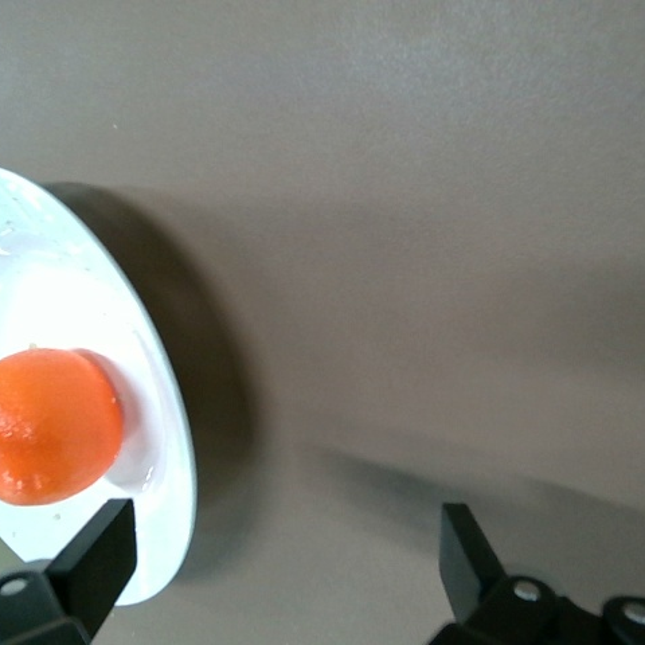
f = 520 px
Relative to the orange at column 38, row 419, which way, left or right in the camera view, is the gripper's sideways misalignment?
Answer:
right
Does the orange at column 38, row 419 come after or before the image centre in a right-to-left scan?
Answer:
after
